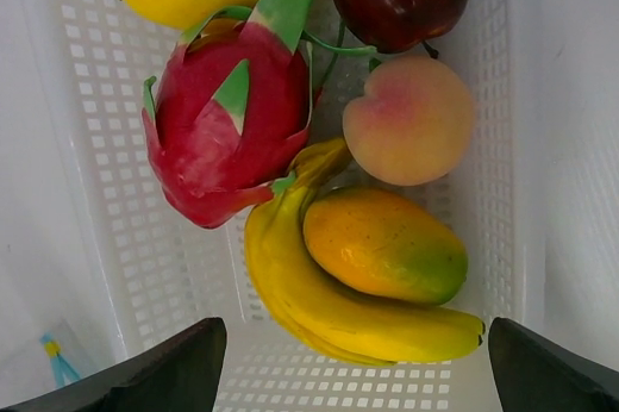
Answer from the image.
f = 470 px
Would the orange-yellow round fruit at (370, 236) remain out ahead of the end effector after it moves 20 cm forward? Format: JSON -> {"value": false}
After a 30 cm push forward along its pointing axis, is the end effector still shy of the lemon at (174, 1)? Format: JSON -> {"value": false}
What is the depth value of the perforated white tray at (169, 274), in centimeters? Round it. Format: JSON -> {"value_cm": 33}
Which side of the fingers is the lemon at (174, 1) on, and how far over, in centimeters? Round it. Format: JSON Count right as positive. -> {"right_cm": -11}
